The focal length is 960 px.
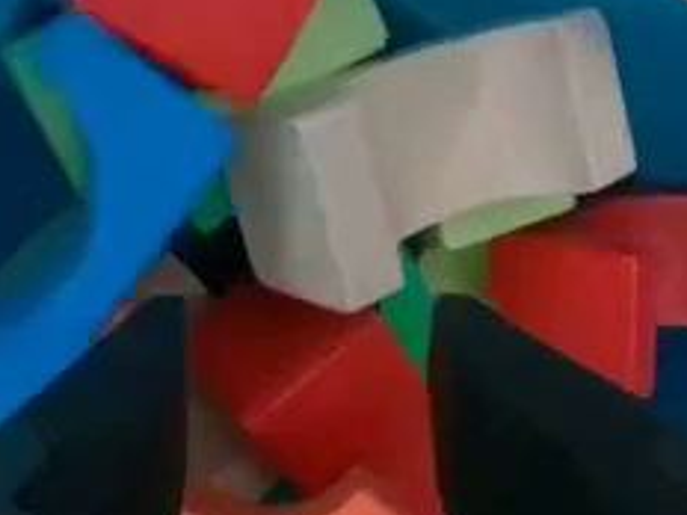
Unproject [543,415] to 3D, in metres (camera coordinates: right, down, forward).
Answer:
(0.015, 0.012, 0.079)

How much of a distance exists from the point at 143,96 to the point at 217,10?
0.01 m

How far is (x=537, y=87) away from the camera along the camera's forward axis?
167mm

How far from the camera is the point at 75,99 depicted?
12.0cm

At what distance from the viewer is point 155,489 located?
8.0cm

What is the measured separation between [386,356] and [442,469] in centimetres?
7.1

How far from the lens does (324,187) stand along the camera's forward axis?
13.7 cm

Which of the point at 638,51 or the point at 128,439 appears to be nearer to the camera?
the point at 128,439

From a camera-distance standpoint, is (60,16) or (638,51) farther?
(638,51)

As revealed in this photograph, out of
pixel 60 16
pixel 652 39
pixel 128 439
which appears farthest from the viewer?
pixel 652 39

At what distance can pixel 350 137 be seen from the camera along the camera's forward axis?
137 mm

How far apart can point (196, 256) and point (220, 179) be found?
2.1cm

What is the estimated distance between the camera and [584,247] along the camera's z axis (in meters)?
0.19

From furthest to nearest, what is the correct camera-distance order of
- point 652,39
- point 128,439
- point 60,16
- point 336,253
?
point 652,39
point 336,253
point 60,16
point 128,439

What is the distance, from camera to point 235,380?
17.1cm

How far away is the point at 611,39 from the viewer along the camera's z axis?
0.550 feet

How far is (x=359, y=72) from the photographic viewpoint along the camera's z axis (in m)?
0.16

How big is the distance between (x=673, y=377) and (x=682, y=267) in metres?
0.04

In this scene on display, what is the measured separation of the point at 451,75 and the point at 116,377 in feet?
0.33

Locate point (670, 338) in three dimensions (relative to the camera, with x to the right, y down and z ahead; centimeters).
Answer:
(7.2, 1.7, 23.0)

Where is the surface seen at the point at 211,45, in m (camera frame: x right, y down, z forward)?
(-0.018, -0.028, 0.125)

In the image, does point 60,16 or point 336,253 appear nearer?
point 60,16
